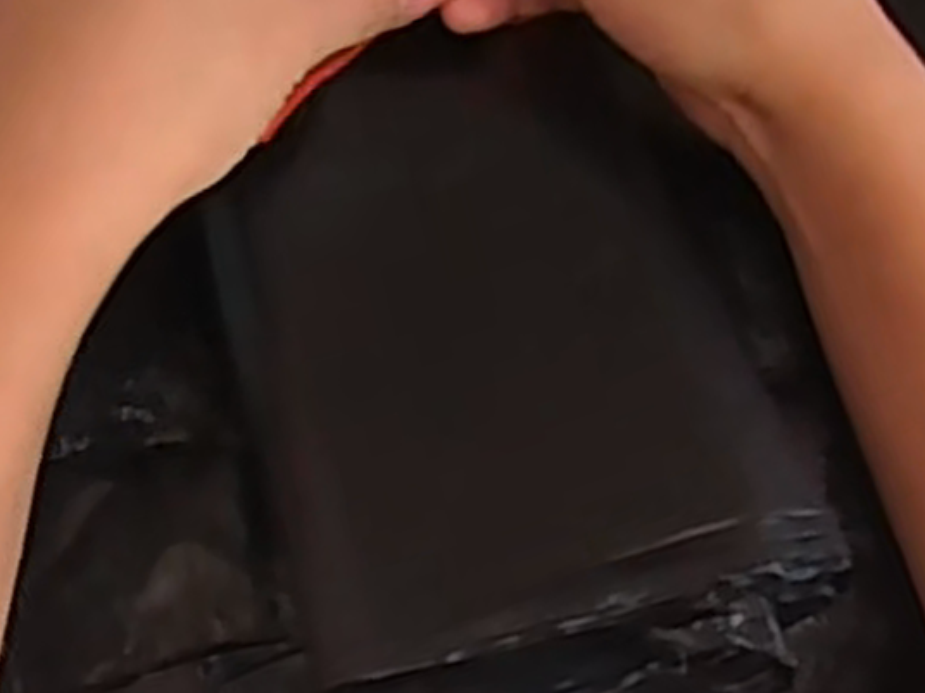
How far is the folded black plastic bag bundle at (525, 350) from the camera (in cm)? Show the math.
Opposite edges: (418, 24), (573, 625)
Actual size ≈ 12.4 cm
Size in pixels = √((573 - 418)² + (625 - 24)²) = 621 px
Focal length ≈ 1370 px
Distance = focal length · actual size / size in pixels = 1370 · 12.4 / 621 = 27.4 cm
